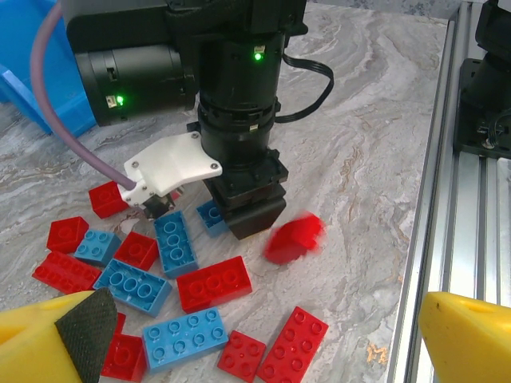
the depth at the blurred red lego in centimetres? No need to be exact. Format: JSON
Answer: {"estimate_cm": 27}
Tell me the distance between the blurred red lego located at (295,238) and the aluminium rail located at (447,159). Report lengths in centimetres. No need to be exact. Format: JSON
Answer: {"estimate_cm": 25}
Judging by the image, how wide do you think the blurred red lego is in centimetres? No need to be exact. Format: JSON
Answer: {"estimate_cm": 3}
